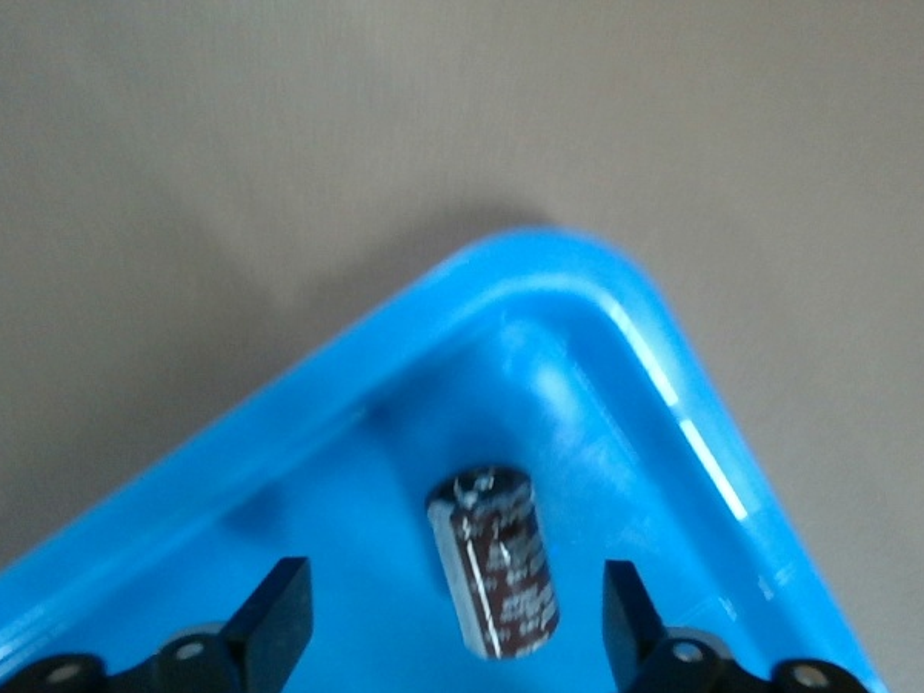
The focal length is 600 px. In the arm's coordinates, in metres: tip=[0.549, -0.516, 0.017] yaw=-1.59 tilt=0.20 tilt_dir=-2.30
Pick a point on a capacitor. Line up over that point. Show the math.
Capacitor: pixel (497, 563)
Going straight down, the gripper lands at: (456, 600)
Gap right in the picture ≈ 0.011 m
Gap up in the picture ≈ 0.014 m
Picture right, in the arm's axes = (cos(yaw), sin(yaw)) = (cos(-1.59), sin(-1.59)) = (-0.019, -1.000)
Picture up, in the arm's axes = (-sin(yaw), cos(yaw)) = (1.000, -0.019)
Move = gap right × picture right + gap up × picture up = 0.011 × (-0.019, -1.000) + 0.014 × (1.000, -0.019) = (0.014, -0.011) m
Target = tip + move = (0.549, -0.516) + (0.014, -0.011) = (0.563, -0.527) m
Length of the move = √(0.014² + (-0.011)²) = 0.018 m
Already lined up (within 0.02 m)? 0.018 < 0.02, so yes
